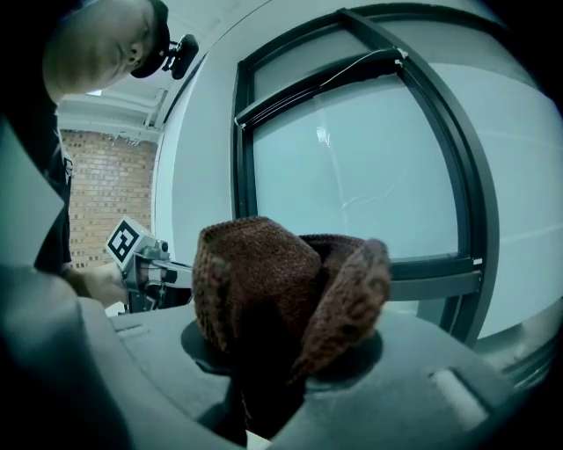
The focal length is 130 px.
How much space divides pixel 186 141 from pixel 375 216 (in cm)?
81.3

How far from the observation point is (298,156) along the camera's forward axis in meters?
0.541

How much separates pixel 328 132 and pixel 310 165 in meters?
0.161

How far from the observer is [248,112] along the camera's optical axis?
573mm

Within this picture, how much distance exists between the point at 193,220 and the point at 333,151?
62.1 cm

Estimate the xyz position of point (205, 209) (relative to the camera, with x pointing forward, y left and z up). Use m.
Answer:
(0.536, 0.334, 0.064)

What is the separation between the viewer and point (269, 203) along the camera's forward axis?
62.9 cm

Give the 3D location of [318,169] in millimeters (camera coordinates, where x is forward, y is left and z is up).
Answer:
(492, -147, 217)

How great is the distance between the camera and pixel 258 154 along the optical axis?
2.214 feet

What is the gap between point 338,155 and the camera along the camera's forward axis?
44.8cm

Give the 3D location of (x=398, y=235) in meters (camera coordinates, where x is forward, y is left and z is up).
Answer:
(0.341, -0.373, -0.038)

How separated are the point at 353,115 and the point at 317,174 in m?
0.292

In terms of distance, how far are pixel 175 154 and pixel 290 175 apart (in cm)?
50.6

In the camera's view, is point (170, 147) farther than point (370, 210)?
Yes

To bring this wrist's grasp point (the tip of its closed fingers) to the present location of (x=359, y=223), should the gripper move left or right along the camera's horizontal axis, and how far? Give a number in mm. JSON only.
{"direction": "right", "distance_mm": 270}

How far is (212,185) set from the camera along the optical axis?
572mm

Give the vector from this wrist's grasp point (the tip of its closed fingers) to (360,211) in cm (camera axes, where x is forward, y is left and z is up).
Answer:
(30.5, -27.3, 9.6)

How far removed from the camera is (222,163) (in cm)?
62.1

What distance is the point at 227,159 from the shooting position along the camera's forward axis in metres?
0.648

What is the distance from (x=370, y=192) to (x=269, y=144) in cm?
53.2

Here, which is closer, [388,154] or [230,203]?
[388,154]

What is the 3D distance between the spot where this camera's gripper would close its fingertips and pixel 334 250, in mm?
58

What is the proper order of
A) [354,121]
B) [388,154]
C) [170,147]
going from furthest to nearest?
[170,147] → [354,121] → [388,154]

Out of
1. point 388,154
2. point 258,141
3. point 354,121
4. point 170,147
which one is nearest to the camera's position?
point 388,154

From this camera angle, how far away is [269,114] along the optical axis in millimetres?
580

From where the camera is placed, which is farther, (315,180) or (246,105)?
(246,105)
